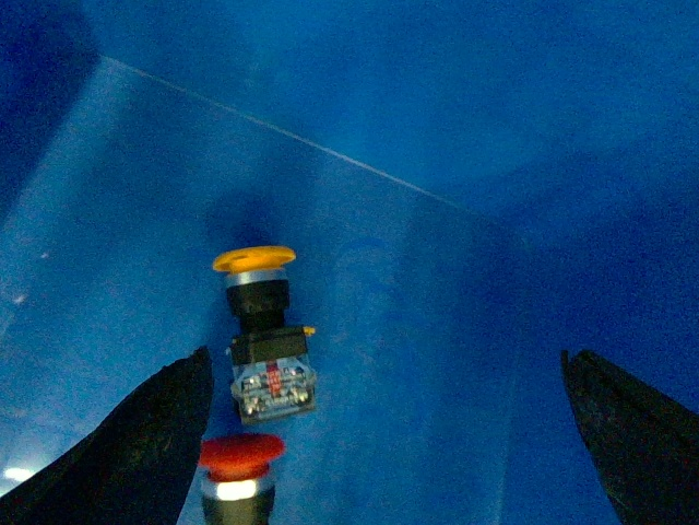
After a horizontal flip of this photo, the gripper would be on which side of the red cap seen at (234, 458): right or left?
Left
Laying a cloth over one half of the frame, right or left, which half leaves the red cap seen at (234, 458) covered?
Left
